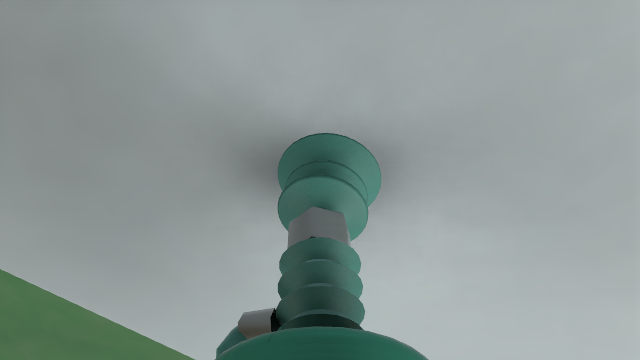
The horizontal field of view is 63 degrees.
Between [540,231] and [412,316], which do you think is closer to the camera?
[540,231]

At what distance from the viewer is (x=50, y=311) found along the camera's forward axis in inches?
22.13

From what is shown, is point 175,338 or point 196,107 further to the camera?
point 175,338

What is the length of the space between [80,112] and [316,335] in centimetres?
8.7

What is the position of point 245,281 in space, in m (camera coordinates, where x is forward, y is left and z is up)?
(0.151, 0.021, -0.029)

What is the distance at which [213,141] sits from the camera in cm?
12.4

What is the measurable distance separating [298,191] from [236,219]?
32mm

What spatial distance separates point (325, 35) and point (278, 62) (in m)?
0.012

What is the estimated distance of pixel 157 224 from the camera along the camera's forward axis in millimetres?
143

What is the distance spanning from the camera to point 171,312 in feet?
0.537

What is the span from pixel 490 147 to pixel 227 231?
7.0 cm

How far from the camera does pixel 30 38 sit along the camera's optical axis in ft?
0.377

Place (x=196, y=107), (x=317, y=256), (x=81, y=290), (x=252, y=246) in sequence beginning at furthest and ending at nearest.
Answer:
(x=81, y=290)
(x=252, y=246)
(x=196, y=107)
(x=317, y=256)

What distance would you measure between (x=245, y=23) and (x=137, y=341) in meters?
0.573

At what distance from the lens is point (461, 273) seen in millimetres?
139

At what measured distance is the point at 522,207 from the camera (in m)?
0.124

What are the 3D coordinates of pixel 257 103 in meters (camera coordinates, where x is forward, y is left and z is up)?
(0.117, 0.014, 0.017)

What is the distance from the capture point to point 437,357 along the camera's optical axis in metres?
0.160

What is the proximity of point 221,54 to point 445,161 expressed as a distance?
0.055m

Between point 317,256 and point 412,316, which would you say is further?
point 412,316

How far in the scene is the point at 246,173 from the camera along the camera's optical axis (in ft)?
0.422

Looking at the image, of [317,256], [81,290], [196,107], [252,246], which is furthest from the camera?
[81,290]

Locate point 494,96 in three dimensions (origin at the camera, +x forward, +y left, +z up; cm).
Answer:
(10.9, -3.6, 1.7)
